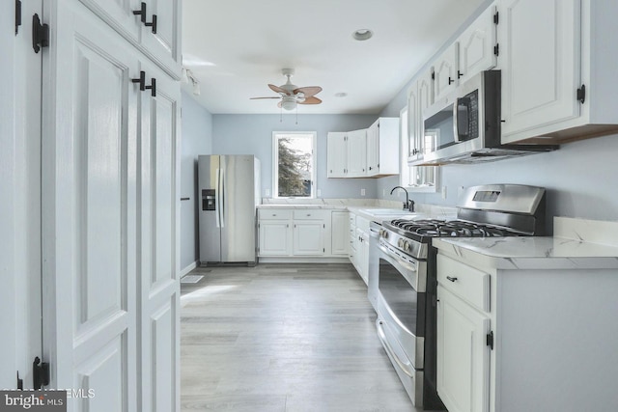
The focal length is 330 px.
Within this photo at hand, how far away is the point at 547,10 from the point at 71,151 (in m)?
1.74

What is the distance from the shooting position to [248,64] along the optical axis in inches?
139

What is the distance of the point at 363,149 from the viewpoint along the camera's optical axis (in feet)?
16.5

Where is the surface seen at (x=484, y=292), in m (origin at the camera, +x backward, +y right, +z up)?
(-1.21, 0.65, -0.32)

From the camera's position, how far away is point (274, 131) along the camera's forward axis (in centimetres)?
571

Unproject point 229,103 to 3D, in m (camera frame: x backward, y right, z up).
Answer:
(-5.02, -1.22, 1.57)

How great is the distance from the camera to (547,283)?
1.18 meters

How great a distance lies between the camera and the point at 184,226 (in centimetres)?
459

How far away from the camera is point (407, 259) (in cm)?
180

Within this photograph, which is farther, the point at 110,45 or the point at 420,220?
the point at 420,220

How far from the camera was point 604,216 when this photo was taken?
4.55ft

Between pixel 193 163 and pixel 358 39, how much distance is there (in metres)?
3.06

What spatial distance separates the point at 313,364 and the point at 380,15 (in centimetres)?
261

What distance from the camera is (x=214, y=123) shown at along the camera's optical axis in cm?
570

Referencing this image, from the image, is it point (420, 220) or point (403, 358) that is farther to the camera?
point (420, 220)

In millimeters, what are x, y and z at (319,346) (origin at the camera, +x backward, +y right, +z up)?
(-2377, 74, -1025)

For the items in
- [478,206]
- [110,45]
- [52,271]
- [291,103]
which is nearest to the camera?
[52,271]

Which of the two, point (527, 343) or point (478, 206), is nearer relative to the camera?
point (527, 343)

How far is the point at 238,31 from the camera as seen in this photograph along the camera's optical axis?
281cm

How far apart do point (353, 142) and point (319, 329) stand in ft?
11.0

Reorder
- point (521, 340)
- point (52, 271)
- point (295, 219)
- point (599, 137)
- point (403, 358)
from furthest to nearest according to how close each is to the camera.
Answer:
point (295, 219) → point (403, 358) → point (599, 137) → point (521, 340) → point (52, 271)

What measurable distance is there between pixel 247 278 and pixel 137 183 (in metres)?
3.47

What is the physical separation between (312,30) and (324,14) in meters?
0.25
